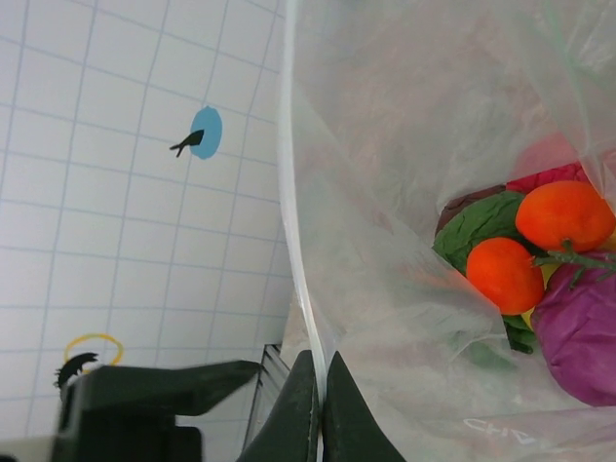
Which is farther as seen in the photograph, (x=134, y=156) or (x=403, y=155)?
(x=134, y=156)

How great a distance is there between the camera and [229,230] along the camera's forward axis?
667mm

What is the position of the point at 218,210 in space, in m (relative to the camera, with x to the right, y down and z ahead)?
(-0.152, -0.036, 0.654)

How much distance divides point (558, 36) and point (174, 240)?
0.563 m

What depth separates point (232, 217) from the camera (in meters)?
0.666

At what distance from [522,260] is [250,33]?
57.3 cm

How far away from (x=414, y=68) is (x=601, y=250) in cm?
34.4

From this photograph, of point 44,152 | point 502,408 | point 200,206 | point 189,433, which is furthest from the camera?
point 200,206

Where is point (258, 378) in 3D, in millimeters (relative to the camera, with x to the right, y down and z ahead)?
(-96, 287, 741)

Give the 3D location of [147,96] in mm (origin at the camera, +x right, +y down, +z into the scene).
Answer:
(-243, -205, 577)

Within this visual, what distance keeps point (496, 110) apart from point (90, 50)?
0.537 m

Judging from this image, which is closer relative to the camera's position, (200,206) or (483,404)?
(483,404)

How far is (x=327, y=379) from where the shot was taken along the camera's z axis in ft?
0.246

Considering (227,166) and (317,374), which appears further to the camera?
(227,166)

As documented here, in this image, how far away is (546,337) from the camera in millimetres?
225

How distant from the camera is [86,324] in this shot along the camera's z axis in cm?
59.0

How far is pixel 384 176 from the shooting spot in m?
0.504

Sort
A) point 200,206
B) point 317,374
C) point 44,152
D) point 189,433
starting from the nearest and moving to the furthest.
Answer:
point 317,374, point 189,433, point 44,152, point 200,206

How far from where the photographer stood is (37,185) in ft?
1.751

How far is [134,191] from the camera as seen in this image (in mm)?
591

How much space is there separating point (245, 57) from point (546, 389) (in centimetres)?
60.8

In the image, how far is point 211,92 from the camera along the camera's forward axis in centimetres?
61.7

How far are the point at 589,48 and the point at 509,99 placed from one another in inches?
2.73
